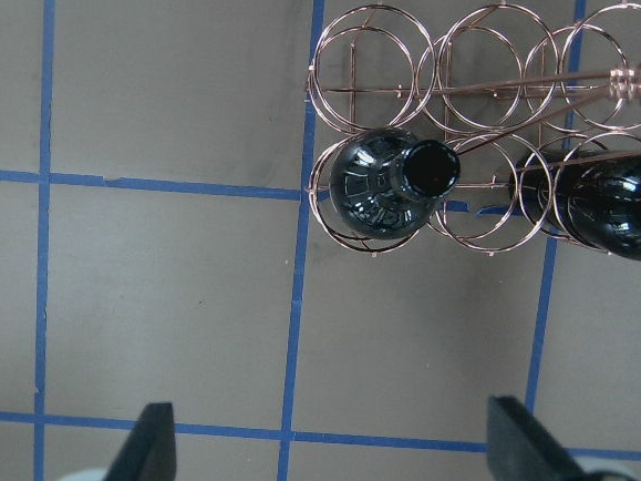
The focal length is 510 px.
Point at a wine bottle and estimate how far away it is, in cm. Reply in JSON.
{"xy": [391, 176], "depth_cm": 25.0}
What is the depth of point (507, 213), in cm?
44.1
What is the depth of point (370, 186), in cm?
30.2
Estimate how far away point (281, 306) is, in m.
0.495
